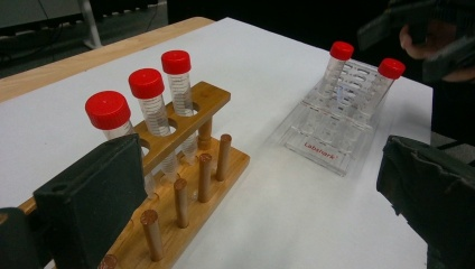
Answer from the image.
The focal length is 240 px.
Can you estimate how wide the wide red screw cap near (x=175, y=58) actually is?
20 mm
